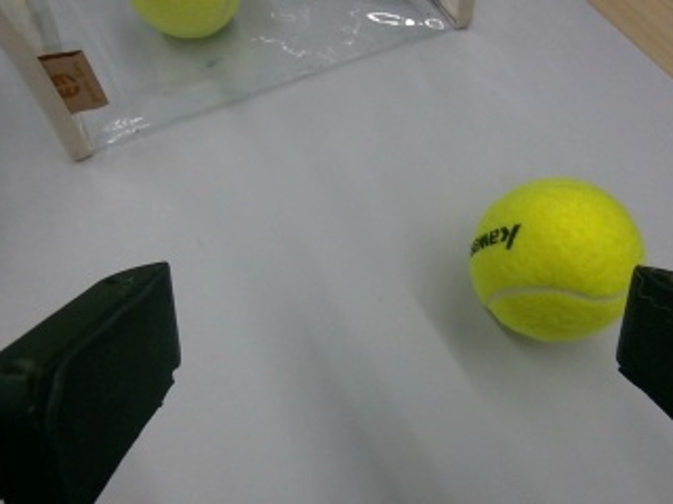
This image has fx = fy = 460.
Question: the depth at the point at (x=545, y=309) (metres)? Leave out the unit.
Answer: 0.162

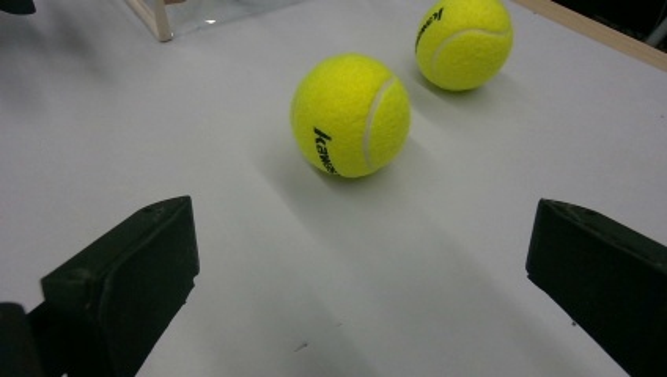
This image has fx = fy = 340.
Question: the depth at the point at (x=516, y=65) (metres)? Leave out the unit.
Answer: 0.292

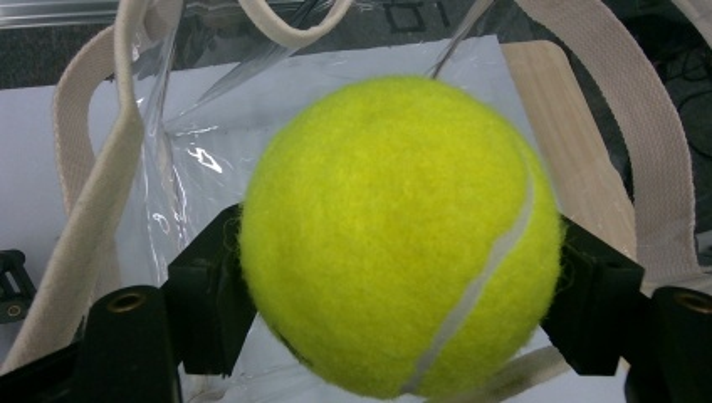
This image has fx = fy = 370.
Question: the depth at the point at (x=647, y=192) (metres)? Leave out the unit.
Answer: 0.181

